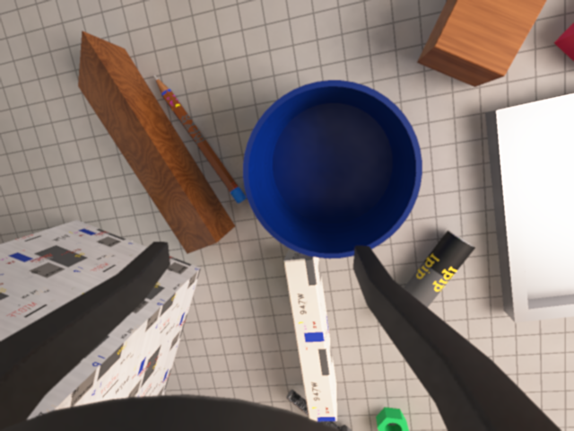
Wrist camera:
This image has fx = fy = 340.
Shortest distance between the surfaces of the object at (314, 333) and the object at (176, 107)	4.3 cm
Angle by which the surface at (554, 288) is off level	0 degrees
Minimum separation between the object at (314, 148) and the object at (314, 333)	1.0 cm
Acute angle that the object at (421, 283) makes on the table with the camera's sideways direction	60 degrees
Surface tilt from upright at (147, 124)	1 degree
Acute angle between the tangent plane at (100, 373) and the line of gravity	0 degrees
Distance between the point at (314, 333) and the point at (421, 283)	7.3 cm
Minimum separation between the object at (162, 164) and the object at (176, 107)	0.6 cm
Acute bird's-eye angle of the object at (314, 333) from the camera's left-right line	81 degrees
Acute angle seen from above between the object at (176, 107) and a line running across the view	55 degrees
